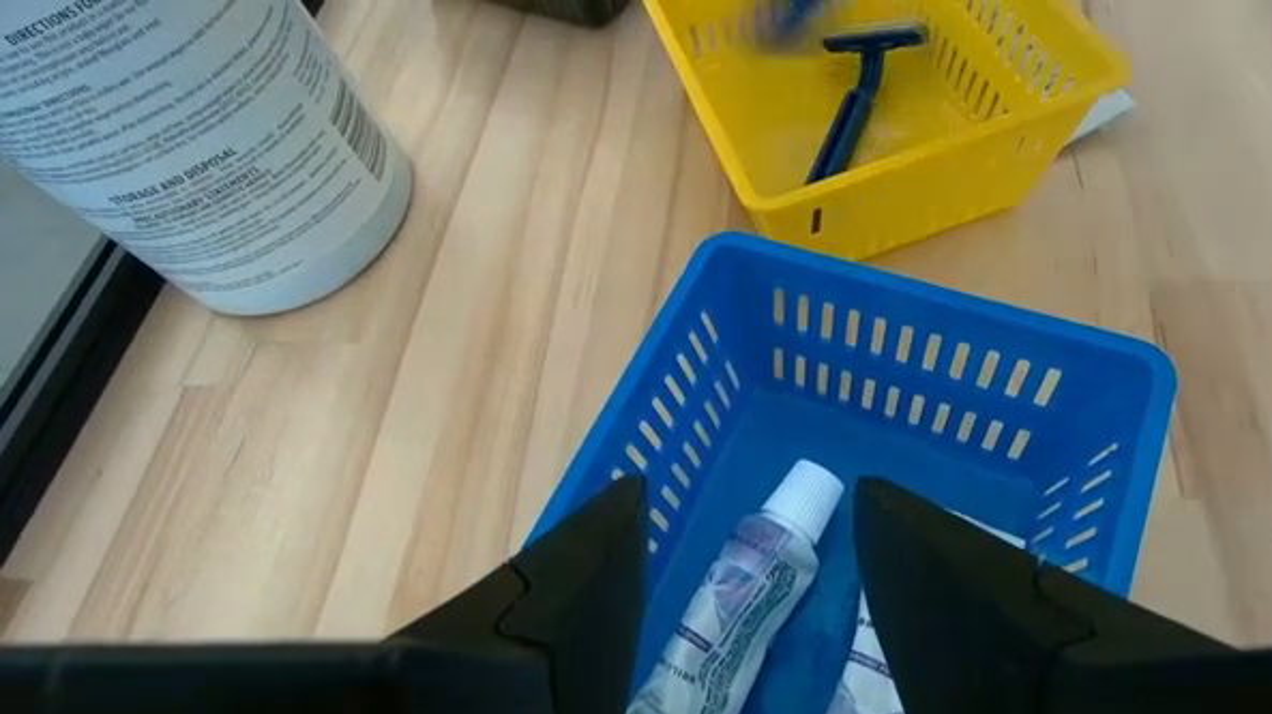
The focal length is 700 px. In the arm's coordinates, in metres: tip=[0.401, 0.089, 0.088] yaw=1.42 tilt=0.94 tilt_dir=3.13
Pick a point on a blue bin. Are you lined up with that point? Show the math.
Blue bin: pixel (977, 397)
Where the gripper would land if lowered straight down: (797, 647)
Error right in the image ≈ 0.052 m
Error up in the image ≈ 0.054 m
Image right, in the arm's axes = (cos(yaw), sin(yaw)) = (cos(1.42), sin(1.42)) = (0.150, 0.989)
Image up, in the arm's axes = (-sin(yaw), cos(yaw)) = (-0.989, 0.150)
Move = error right × image right + error up × image up = 0.052 × (0.150, 0.989) + 0.054 × (-0.989, 0.150) = (-0.046, 0.060) m
Target = tip + move = (0.401, 0.089) + (-0.046, 0.060) = (0.355, 0.149) m
Distance to move = √((-0.046)² + 0.060²) = 0.076 m
Lined up (within 0.02 m)? 0.076 ≥ 0.02, so no
